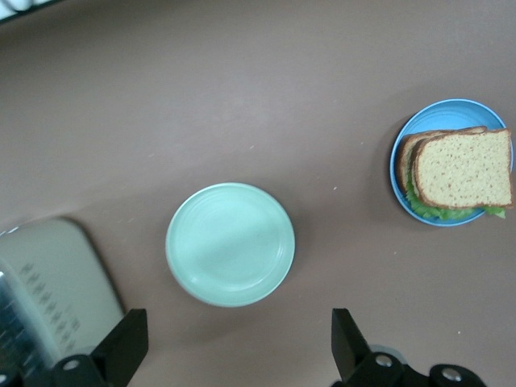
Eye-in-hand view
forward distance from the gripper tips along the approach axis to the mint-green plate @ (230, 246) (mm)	337
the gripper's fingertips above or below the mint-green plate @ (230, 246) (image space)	below
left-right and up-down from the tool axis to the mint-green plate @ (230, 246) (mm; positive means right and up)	-39, -47
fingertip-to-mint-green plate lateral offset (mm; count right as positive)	-39
